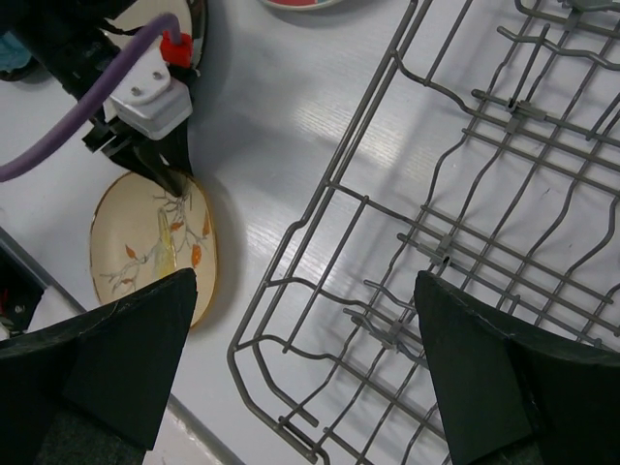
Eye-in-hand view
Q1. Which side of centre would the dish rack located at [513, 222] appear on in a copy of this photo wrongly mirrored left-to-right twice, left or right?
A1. Right

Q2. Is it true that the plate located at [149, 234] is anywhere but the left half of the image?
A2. No

